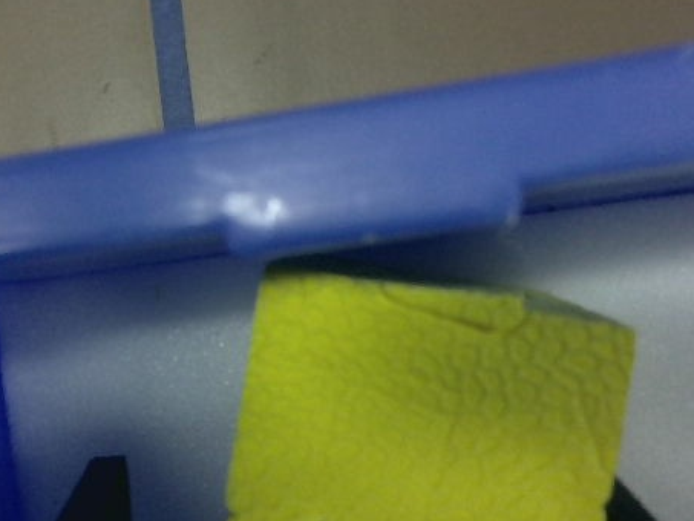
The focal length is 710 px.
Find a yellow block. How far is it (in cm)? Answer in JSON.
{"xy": [431, 431], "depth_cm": 11.4}
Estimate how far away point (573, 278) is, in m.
0.17
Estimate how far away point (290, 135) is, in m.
0.07
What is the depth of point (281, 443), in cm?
11.8
